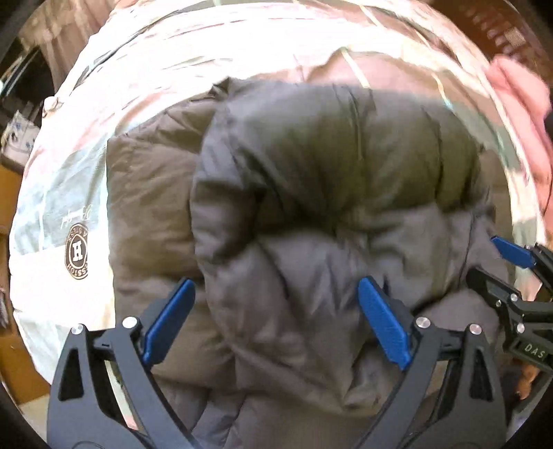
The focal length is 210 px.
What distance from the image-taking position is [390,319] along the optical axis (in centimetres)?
7.5

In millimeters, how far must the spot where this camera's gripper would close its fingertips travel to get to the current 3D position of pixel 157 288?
115

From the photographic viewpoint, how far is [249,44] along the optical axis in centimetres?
28.5

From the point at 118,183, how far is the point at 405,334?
26.2 centimetres

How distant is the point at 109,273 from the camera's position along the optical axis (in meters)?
0.20

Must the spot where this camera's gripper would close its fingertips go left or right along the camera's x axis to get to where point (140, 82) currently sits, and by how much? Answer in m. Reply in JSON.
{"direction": "left", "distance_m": 0.242}

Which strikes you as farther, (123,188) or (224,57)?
(224,57)

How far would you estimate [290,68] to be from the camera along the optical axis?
26.4cm

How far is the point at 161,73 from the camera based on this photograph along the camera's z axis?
264 mm

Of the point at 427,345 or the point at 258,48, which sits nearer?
the point at 427,345

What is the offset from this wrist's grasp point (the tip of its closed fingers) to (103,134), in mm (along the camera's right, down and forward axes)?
(-281, -175, 108)

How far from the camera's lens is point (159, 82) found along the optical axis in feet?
0.85

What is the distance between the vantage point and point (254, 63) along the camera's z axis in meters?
0.27

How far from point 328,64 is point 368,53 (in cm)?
13.8

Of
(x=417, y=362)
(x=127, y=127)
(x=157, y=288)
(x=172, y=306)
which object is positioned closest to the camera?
(x=417, y=362)

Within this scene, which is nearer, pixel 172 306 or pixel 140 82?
pixel 172 306

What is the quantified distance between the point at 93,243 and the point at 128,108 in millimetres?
218

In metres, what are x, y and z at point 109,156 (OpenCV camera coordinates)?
(-0.196, -0.076, 0.183)

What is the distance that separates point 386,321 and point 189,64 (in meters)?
0.42

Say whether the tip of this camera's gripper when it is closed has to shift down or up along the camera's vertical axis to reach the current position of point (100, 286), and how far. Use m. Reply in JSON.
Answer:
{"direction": "down", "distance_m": 0.052}

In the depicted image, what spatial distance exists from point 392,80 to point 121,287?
1.596ft

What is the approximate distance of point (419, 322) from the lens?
0.06 meters

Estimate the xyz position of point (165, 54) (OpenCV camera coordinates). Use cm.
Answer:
(-21.6, -32.6, 27.6)

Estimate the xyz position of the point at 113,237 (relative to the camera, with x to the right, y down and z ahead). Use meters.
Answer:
(-0.164, 0.017, 0.167)

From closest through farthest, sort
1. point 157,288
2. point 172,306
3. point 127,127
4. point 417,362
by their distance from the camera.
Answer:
point 417,362, point 172,306, point 157,288, point 127,127

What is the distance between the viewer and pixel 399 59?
0.983ft
